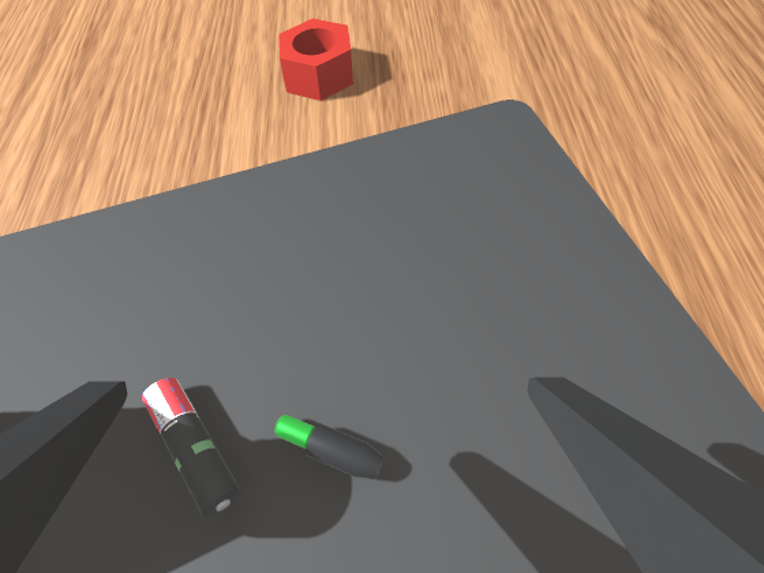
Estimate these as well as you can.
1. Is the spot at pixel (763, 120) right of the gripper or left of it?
Right.
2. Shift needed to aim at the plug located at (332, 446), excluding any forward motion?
0.001 m right, then 0.045 m down.
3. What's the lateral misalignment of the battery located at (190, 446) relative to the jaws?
0.048 m left.
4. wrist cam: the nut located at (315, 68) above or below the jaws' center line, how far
0.088 m up.
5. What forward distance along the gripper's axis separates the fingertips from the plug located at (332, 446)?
~0.040 m.
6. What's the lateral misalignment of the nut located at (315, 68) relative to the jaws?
0.006 m left.
